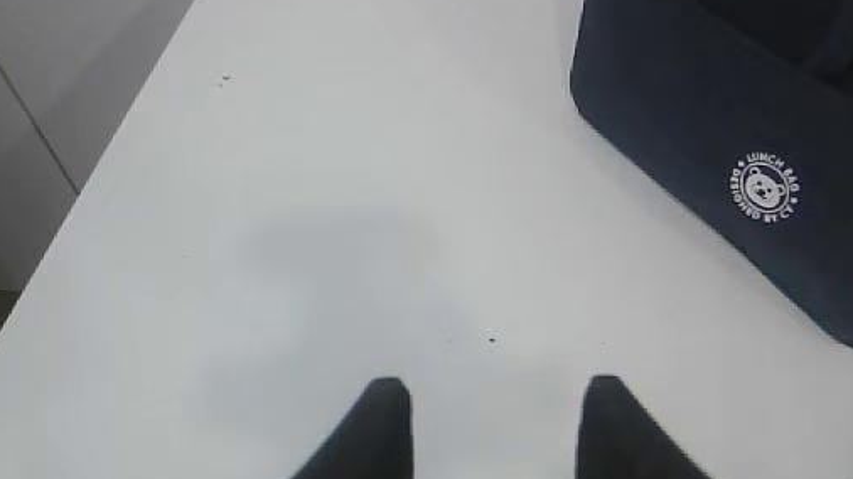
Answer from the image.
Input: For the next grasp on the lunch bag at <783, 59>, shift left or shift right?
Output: right
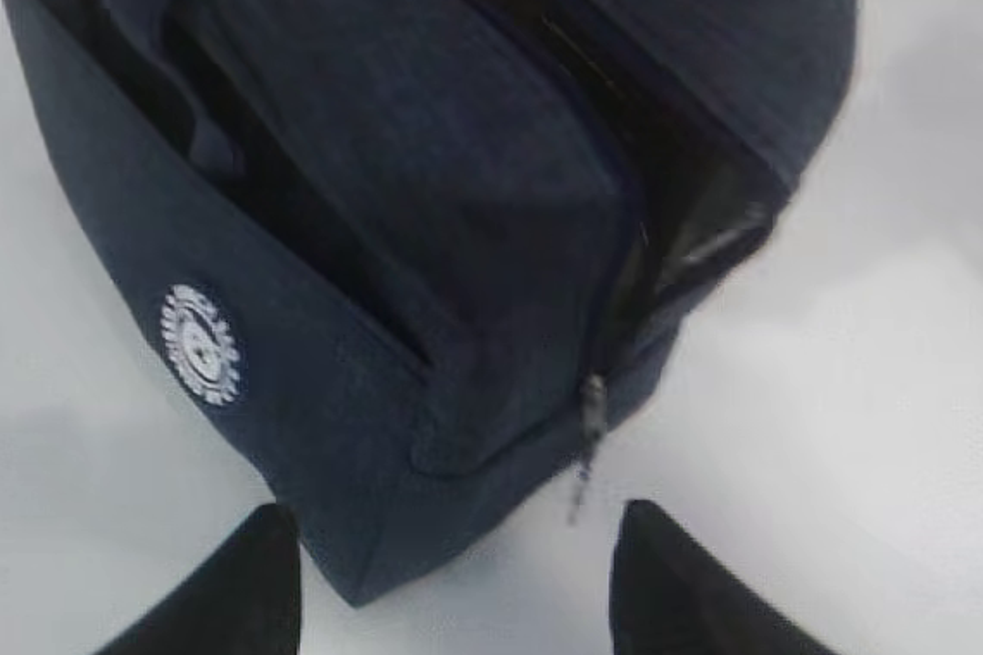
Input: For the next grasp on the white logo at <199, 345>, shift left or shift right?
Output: left
